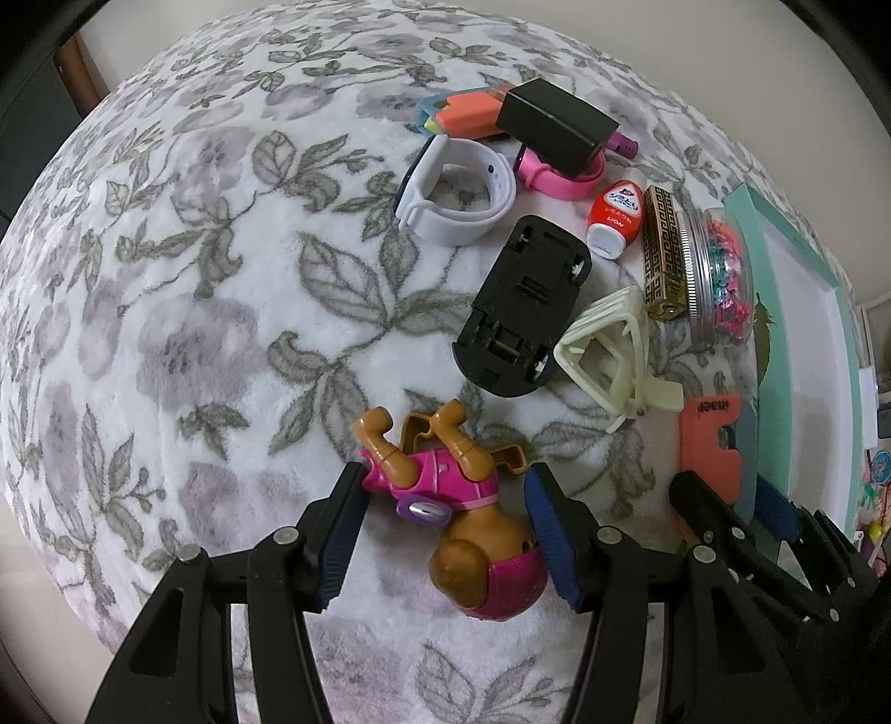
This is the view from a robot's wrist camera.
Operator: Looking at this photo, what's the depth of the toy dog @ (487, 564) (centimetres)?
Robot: That's 9.1 cm.
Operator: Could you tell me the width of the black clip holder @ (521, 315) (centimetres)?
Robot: I'd say 3.4 cm.
